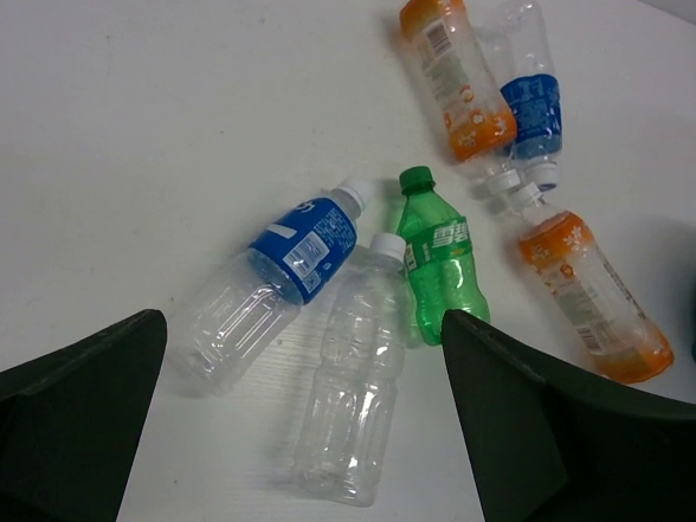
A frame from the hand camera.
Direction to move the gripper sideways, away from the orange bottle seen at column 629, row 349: left.
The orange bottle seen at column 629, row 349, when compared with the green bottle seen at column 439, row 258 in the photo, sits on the right.
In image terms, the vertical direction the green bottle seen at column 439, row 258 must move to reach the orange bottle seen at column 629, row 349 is down.
